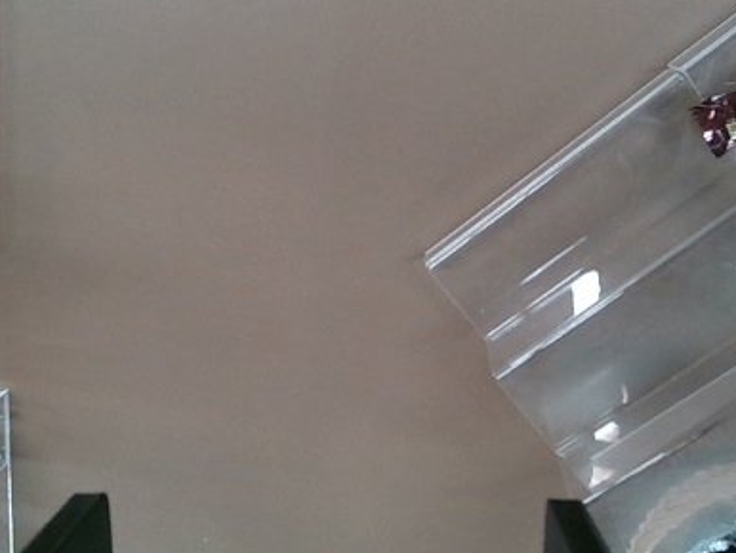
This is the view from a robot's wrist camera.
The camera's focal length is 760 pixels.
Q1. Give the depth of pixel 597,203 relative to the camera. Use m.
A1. Its depth is about 0.570 meters.

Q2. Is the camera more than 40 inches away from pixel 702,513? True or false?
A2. false

